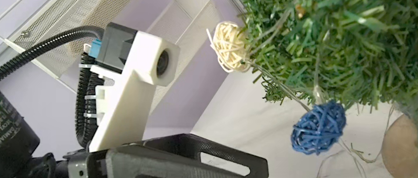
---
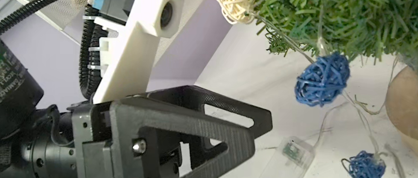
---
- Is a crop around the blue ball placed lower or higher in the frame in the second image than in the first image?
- Higher.
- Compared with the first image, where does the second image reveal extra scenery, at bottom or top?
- Bottom.
